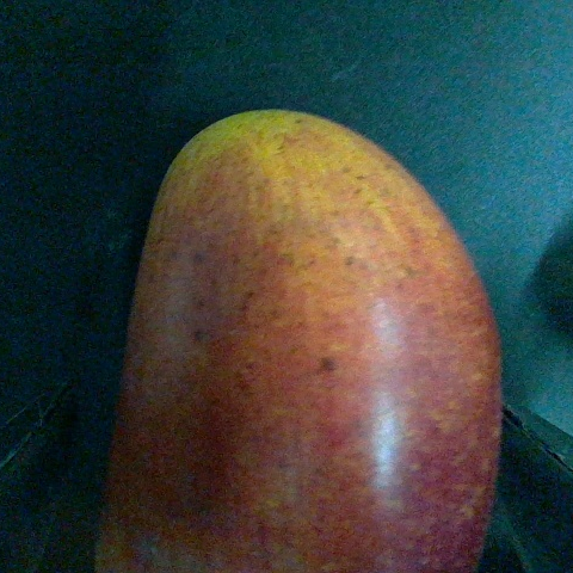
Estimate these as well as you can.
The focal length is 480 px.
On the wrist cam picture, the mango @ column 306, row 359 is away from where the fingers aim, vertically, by 0.033 metres up.
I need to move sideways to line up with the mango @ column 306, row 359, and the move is 0.001 metres to the right.
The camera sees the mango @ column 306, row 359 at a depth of 0.059 metres.
